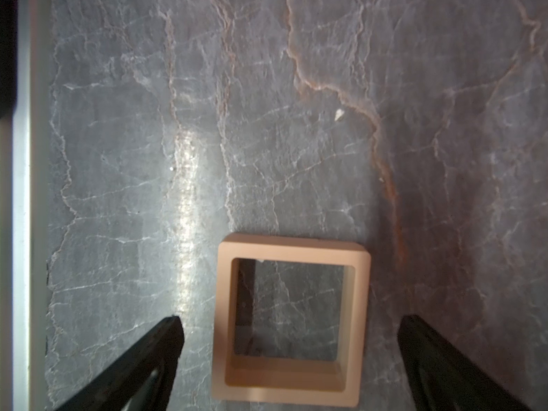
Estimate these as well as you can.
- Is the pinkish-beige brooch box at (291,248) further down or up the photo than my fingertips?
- up
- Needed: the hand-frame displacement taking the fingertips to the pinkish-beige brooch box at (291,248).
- right 0.1 cm; up 2.2 cm; forward 2.2 cm
